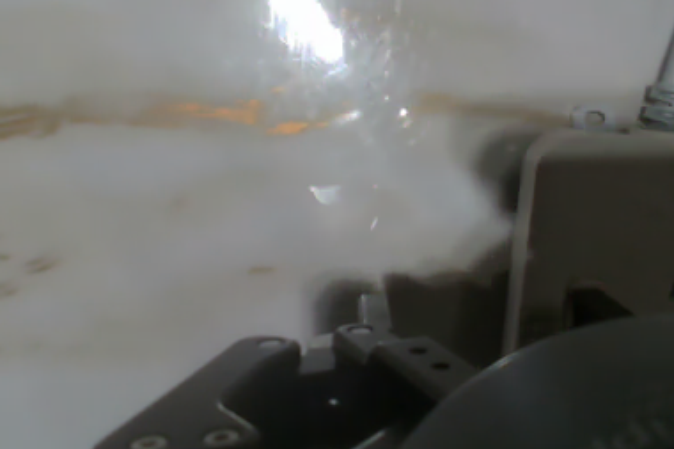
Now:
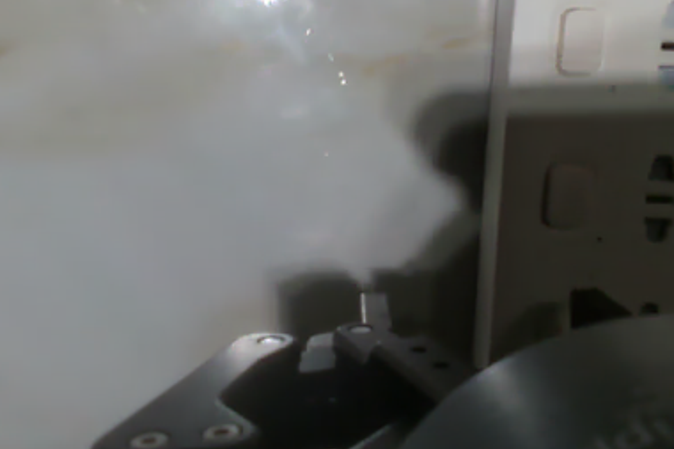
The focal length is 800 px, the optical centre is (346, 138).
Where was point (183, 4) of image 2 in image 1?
[220, 229]
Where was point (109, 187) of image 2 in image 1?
[140, 395]
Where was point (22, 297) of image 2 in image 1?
out of view
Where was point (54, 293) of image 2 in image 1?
out of view
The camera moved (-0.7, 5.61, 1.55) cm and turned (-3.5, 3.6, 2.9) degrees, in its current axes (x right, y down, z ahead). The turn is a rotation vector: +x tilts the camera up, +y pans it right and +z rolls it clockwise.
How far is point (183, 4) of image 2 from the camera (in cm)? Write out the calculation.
Same point in image 1: (220, 229)
Lens distortion: small
Corrected for the turn = (220, 229) rotated by (3.5, -3.6, -2.9) degrees = (172, 188)
Disparity in y = 188 - 4 = 184 px
Pixels from centre = 188 - 138 = 50 px
Depth = (focal length · move down - pixels from centre · move ahead) / disparity = (800 · 5.61 - 50 · 1.55) / 184 = (4488 - 77.5) / 184 = 4410.5 / 184 = 24.0 cm
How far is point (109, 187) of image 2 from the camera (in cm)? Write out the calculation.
Same point in image 1: (140, 395)
Lens distortion: small
Corrected for the turn = (140, 395) rotated by (3.5, -3.6, -2.9) degrees = (102, 357)
Disparity in y = 357 - 187 = 170 px
Pixels from centre = 357 - 138 = 219 px
Depth = (focal length · move down - pixels from centre · move ahead) / disparity = (800 · 5.61 - 219 · 1.55) / 170 = (4488 - 339.45) / 170 = 4148.55 / 170 = 24.4 cm
